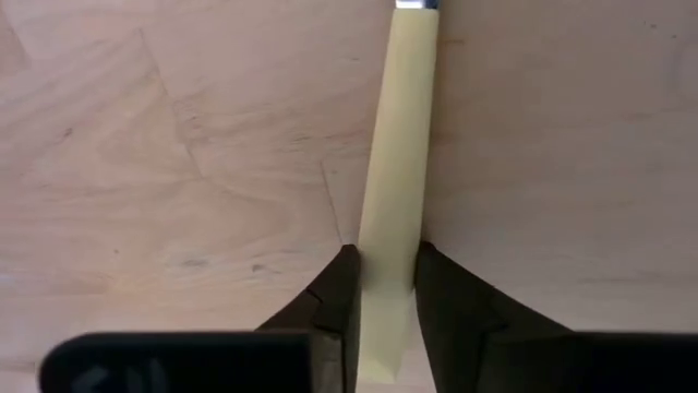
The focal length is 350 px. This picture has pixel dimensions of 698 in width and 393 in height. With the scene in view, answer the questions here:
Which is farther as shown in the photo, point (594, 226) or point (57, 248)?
point (57, 248)

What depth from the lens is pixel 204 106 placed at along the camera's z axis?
0.106 m

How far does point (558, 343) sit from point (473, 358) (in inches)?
0.98

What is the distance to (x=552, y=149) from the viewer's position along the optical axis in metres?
0.086

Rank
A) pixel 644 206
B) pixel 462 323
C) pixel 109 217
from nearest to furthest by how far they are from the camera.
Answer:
pixel 462 323
pixel 644 206
pixel 109 217

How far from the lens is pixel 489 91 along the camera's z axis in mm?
84

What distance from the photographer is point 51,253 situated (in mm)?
161

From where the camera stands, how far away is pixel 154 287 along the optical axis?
15.3 centimetres

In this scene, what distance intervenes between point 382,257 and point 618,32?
75mm

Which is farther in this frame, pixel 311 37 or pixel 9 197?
pixel 9 197

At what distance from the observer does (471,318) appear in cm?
6.3

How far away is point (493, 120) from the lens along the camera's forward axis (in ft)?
0.284

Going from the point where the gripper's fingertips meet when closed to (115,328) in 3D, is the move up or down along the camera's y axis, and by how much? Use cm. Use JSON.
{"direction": "down", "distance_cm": 4.7}

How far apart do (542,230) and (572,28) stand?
0.165 feet

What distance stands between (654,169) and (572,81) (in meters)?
0.030

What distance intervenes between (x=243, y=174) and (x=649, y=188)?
11.1 cm

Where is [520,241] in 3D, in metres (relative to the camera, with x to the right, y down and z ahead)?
(0.048, 0.012, 0.099)

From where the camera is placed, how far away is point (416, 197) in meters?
0.095

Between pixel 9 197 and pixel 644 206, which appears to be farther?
pixel 9 197

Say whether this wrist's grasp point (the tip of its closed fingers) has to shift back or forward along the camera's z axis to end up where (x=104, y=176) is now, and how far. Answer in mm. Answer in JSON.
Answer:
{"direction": "forward", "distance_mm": 21}

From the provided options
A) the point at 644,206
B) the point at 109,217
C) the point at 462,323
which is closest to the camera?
the point at 462,323

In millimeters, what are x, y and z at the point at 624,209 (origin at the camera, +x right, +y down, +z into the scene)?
(69, 3, 88)

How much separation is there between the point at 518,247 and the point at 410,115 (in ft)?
0.164

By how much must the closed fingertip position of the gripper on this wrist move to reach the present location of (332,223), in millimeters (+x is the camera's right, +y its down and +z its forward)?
(-16, -11, 4)

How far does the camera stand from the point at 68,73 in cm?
11.3

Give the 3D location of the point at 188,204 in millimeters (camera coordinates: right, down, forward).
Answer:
(-58, 2, 126)

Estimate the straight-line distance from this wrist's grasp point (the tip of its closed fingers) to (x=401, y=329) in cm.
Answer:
2.2
